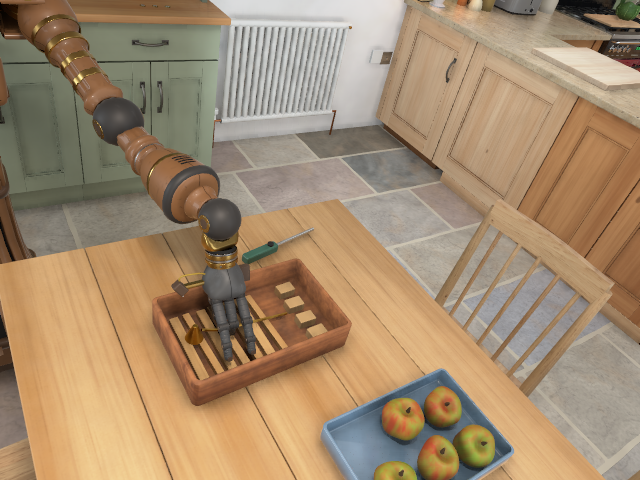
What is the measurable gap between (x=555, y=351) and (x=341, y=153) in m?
2.20

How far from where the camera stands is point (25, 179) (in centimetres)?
215.6

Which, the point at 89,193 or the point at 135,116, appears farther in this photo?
the point at 89,193

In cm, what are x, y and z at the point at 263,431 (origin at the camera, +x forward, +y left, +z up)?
(87.6, 9.9, -33.5)

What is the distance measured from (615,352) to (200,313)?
213.4 centimetres

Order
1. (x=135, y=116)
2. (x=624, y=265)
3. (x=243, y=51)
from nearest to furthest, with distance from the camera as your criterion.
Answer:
(x=135, y=116), (x=624, y=265), (x=243, y=51)

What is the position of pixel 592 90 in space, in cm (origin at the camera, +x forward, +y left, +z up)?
(237.7, -129.2, 70.9)

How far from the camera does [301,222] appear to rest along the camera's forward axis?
4.486ft

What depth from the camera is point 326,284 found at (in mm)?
1197

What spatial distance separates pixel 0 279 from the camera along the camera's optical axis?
3.334ft

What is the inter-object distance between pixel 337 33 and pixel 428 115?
2.577 feet

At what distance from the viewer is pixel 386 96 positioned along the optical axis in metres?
3.56

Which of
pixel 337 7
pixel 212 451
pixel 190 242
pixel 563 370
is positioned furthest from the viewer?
pixel 337 7

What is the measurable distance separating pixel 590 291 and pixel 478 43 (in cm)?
200.8

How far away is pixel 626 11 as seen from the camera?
3765 mm

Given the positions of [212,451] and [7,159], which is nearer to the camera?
[212,451]

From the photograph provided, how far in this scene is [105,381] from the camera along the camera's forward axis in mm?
890

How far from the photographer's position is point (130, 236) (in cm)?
230.0

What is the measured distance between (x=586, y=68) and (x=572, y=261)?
1710mm

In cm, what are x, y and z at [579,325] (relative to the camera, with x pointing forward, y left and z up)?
(130.1, -67.3, -22.2)

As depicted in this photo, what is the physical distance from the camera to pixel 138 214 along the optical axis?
2.43 m

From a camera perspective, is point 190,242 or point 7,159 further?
point 7,159

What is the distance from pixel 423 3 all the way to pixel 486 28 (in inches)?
17.45
